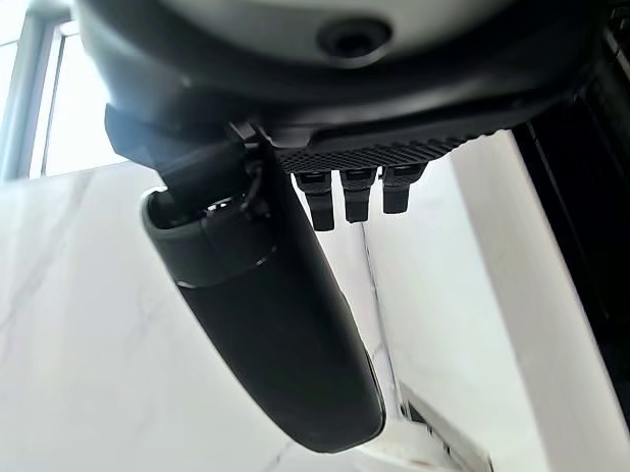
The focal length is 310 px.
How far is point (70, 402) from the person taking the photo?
0.650 meters

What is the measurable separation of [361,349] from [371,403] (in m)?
0.017

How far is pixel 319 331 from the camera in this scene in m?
0.075

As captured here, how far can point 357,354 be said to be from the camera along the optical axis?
8.4cm

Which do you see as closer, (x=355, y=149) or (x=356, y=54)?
(x=356, y=54)

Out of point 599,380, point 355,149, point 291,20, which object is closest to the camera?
point 291,20

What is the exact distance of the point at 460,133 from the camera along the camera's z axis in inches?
2.34

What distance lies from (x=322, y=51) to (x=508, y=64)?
0.028 meters

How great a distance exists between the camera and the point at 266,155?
0.216 feet

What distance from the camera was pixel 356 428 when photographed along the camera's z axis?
8.9cm

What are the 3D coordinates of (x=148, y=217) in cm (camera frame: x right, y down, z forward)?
(-3.4, -0.4, 6.3)

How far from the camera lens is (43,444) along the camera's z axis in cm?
62.9

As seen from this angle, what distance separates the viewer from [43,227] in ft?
2.605

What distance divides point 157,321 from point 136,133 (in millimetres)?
739

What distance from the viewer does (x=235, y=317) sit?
70 millimetres

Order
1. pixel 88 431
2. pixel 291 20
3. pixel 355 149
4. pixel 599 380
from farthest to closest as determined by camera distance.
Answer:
pixel 88 431
pixel 599 380
pixel 355 149
pixel 291 20

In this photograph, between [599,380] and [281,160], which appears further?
[599,380]

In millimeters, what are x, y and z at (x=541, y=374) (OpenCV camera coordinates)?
(139, 85, 188)

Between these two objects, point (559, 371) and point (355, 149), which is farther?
point (559, 371)

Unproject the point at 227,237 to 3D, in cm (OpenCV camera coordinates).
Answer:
(-1.8, 0.0, 6.2)

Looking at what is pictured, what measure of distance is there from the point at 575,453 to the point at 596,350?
6.2cm

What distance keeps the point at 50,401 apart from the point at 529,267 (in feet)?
3.001

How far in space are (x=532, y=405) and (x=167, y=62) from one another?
0.245 meters
